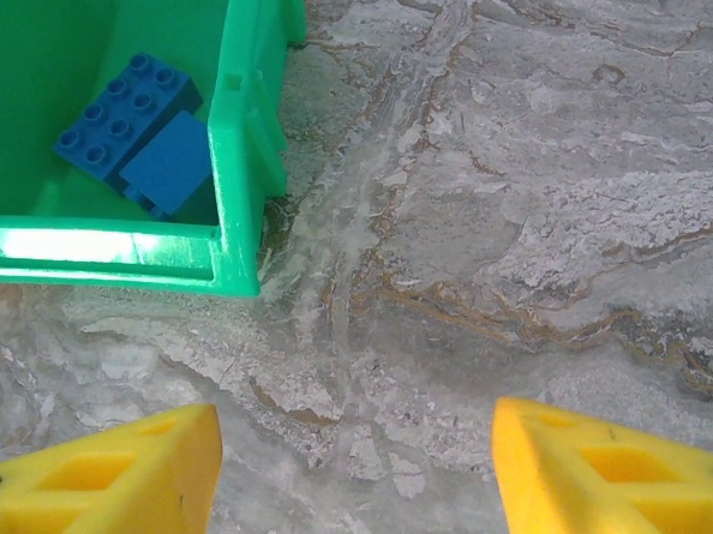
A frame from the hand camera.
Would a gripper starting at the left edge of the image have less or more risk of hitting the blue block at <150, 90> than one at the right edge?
more
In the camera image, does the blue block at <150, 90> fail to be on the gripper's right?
yes
